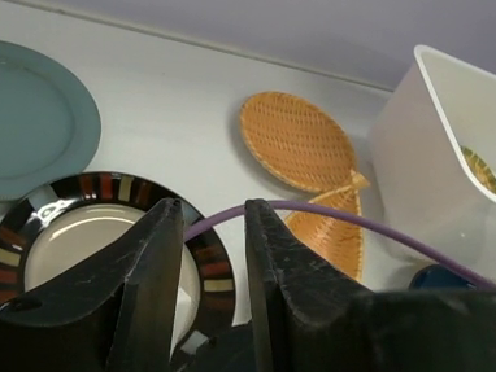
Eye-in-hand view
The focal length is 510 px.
With respect to the fingers, the dark-rimmed plate at 104,222 is located on the left.
Measured along the approach axis, the fingertips are short of the dark-rimmed plate at 104,222 by 17 cm.
